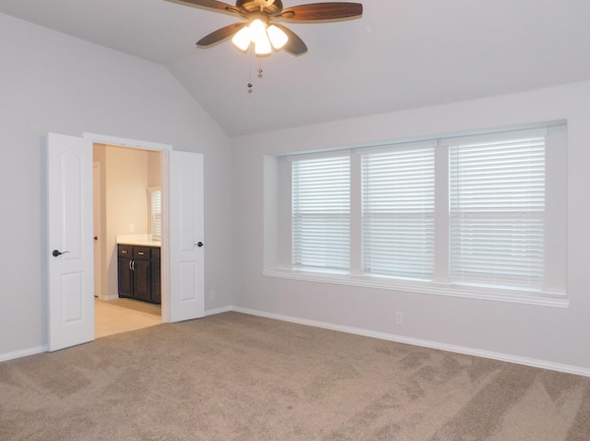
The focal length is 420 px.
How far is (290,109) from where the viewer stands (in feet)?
16.2

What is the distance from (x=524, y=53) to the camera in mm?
3314

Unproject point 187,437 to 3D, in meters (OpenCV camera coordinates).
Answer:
(-0.64, 1.29, 2.49)

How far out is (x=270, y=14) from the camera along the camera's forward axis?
7.73 ft

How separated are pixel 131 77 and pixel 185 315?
2.91 metres

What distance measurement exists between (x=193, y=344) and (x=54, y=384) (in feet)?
4.38

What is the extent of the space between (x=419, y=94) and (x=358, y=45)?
2.54 feet

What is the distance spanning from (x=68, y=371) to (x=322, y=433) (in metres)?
2.32

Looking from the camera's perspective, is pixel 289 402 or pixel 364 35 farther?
pixel 364 35

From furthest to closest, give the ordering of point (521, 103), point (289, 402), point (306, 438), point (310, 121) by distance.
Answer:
point (310, 121)
point (521, 103)
point (289, 402)
point (306, 438)

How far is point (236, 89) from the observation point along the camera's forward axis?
16.2ft

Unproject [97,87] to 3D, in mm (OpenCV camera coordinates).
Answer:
(-2132, -1440, 4551)

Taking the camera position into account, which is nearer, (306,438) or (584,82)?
(306,438)

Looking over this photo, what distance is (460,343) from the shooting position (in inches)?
157

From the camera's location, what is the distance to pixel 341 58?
399 centimetres

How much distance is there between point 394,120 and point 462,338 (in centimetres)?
228

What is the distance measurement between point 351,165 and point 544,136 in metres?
1.98

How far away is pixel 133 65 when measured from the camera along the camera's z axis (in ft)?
15.9

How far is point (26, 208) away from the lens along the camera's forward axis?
4001mm

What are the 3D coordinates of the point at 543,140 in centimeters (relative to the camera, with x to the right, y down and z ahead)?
(225, -73, 377)

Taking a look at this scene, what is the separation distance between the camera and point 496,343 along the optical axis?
3.79 metres

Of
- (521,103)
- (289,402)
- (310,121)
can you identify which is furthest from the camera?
(310,121)

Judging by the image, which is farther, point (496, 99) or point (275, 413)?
point (496, 99)
